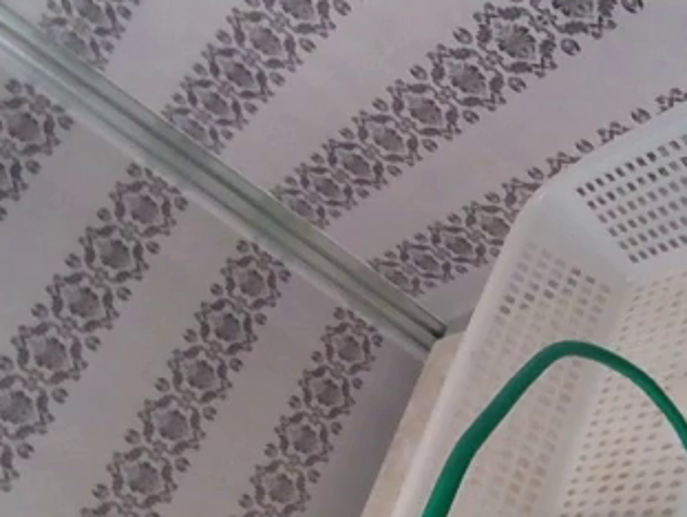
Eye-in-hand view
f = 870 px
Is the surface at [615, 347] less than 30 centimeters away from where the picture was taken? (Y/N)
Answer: N
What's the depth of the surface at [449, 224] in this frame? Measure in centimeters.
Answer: It's about 85.8 centimeters away.
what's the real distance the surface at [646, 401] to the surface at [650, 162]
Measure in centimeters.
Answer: I get 17.0 centimeters.
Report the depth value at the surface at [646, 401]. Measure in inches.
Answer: 23.0 inches, roughly.
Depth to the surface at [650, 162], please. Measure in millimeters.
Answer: About 618 millimeters from the camera.
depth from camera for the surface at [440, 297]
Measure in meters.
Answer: The surface at [440, 297] sits about 0.970 meters away.
